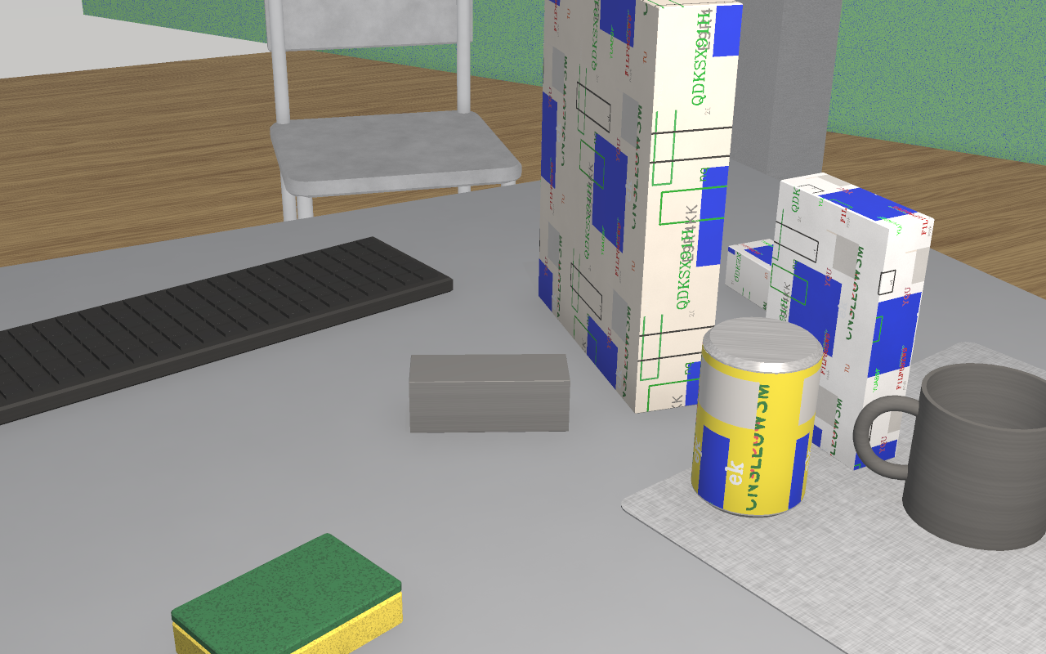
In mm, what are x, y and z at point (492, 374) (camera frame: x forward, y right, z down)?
(876, -22, 34)

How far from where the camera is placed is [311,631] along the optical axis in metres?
0.641

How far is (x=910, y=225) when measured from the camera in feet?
2.543

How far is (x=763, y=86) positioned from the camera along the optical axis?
2.987 meters

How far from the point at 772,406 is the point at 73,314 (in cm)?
58.4

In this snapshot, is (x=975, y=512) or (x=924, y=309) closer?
(x=975, y=512)

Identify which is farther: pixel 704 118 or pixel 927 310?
pixel 927 310

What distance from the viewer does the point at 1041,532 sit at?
2.524 feet

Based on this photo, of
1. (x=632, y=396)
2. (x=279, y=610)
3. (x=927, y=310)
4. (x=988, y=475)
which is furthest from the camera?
(x=927, y=310)

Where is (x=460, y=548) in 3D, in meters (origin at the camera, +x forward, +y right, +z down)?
(0.757, -0.038, 0.135)

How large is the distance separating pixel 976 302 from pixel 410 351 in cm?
50.5

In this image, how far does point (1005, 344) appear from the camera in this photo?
1.027 metres

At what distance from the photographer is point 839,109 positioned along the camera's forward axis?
4149 mm

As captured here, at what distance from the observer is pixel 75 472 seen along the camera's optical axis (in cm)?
82.9

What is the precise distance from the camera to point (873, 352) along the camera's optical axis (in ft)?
2.638

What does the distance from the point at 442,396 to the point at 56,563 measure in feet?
0.896

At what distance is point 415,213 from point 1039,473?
2.364 feet

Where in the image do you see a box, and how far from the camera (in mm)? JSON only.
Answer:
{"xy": [636, 184], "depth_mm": 855}
